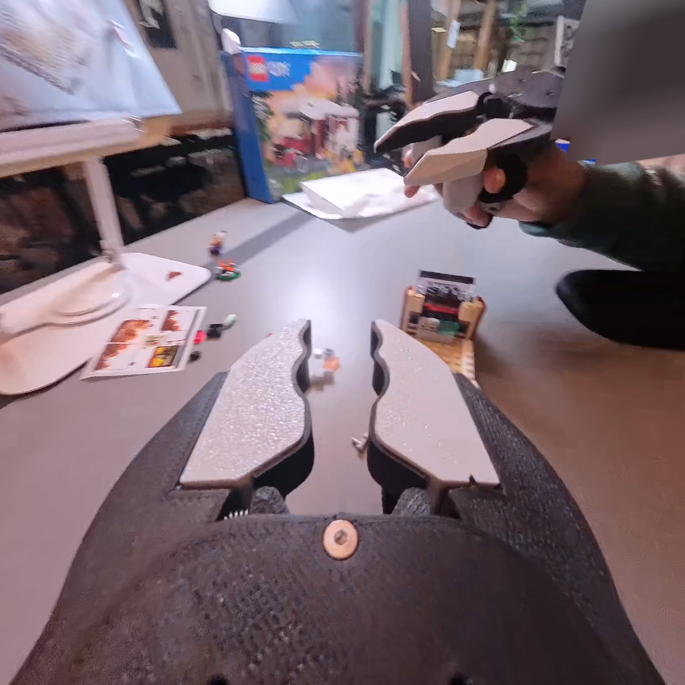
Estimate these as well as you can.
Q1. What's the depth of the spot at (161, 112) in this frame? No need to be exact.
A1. 31 centimetres

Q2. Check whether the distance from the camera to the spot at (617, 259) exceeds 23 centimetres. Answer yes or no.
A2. Yes

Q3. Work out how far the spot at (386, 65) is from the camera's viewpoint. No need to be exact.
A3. 478 centimetres

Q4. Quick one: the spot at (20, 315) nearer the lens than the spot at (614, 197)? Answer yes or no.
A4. No

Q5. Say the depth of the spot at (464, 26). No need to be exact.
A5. 473 centimetres

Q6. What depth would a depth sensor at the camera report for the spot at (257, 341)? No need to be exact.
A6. 29 centimetres

